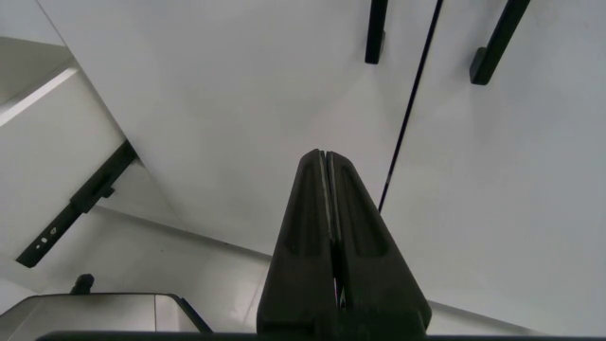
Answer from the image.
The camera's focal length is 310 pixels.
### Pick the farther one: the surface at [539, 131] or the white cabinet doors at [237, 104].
the white cabinet doors at [237, 104]

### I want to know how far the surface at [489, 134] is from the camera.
26.2 centimetres

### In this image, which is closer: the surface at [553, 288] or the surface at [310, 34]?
the surface at [310, 34]

